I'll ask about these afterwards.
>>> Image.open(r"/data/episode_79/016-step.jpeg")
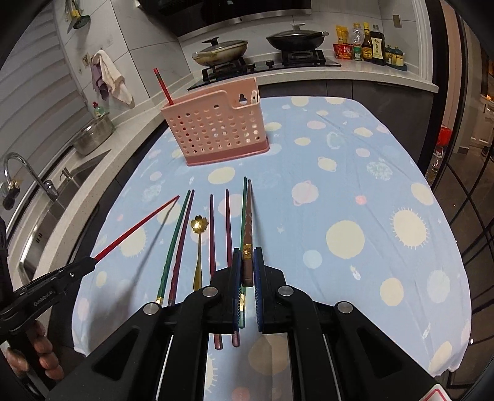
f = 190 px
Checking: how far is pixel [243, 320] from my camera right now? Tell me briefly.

About 178 mm.

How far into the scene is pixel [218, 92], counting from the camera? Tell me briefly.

Maybe 275 mm.

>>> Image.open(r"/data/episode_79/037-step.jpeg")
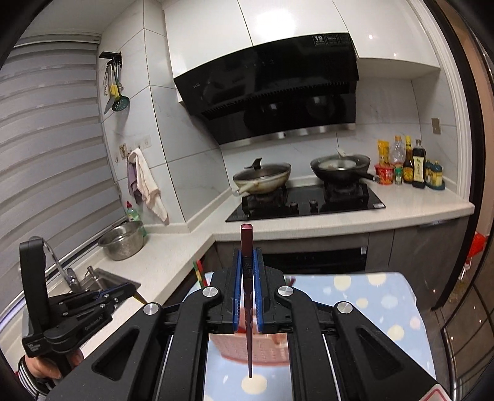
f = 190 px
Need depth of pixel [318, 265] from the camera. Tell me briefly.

Maybe 771 mm.

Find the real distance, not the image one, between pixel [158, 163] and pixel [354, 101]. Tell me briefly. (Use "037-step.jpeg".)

It's about 1061 mm.

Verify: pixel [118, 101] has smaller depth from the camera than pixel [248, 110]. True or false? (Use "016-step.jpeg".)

False

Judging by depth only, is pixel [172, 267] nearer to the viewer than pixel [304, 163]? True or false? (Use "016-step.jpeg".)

True

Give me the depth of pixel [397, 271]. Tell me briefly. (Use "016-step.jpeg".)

Roughly 168 mm.

